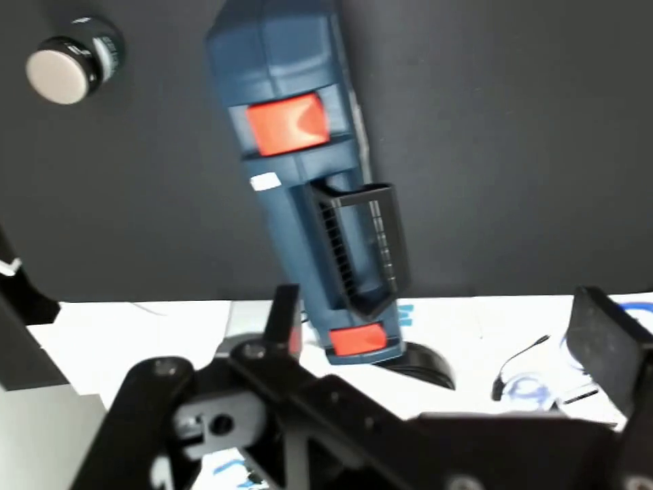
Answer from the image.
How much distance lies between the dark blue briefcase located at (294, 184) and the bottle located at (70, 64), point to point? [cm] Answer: Going straight from the dark blue briefcase located at (294, 184) to the bottle located at (70, 64) covers 28.7cm.
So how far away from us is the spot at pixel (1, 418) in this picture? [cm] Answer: From the viewpoint of this photo, the spot at pixel (1, 418) is 160.2cm away.
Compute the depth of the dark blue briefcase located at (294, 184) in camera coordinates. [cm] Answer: From where the picture was taken, the dark blue briefcase located at (294, 184) is about 39.3cm away.
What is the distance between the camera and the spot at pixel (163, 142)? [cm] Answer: The estimated depth of the spot at pixel (163, 142) from the camera is 68.8cm.
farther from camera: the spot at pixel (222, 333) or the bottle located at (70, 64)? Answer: As for the spot at pixel (222, 333) and the bottle located at (70, 64), the farther away is the spot at pixel (222, 333).
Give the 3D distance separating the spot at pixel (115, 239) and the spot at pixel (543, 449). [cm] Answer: Going straight from the spot at pixel (115, 239) to the spot at pixel (543, 449) covers 79.9cm.
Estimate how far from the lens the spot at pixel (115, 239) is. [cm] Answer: The camera is separated from the spot at pixel (115, 239) by 79.4cm.
